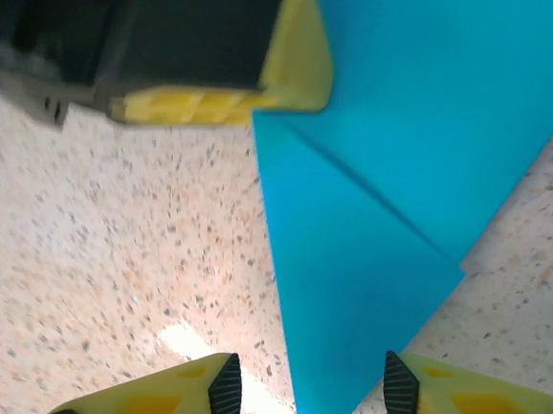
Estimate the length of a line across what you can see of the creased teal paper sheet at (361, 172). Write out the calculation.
Actual size: about 8.4 cm
Edge pixels: (274, 114), (471, 246)
Apparent size = sqrt((471 - 274)^2 + (246 - 114)^2) = 237 px
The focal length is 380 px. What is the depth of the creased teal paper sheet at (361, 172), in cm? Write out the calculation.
Distance from the camera = focal length * actual size / apparent size = 380 * 8.4 / 237 = 13.5 cm
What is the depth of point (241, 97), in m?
0.102
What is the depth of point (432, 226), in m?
0.134
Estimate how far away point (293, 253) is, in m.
0.134
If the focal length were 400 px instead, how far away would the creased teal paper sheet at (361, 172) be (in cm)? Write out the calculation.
Distance from the camera = focal length * actual size / apparent size = 400 * 8.4 / 237 = 14.2 cm
